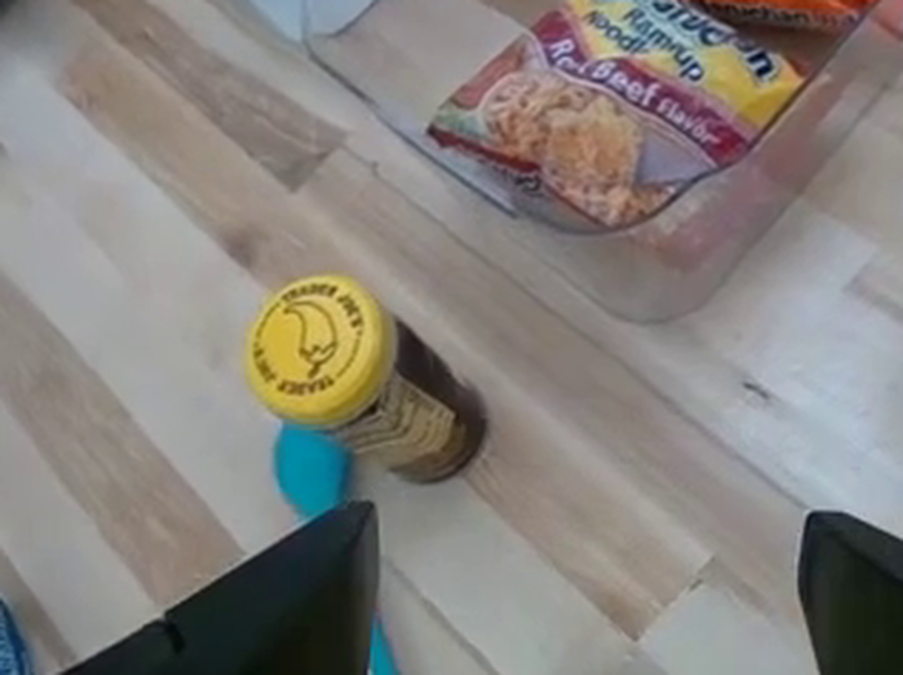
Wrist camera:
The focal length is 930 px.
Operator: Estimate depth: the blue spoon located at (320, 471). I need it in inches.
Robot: Roughly 15.3 inches from the viewpoint.
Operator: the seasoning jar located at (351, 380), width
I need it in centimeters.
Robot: Maybe 4.3 centimeters.
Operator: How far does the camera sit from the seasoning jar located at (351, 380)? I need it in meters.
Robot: Maybe 0.285 meters.
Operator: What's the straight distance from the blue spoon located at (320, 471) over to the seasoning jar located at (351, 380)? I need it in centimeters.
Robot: The distance is about 11.3 centimeters.
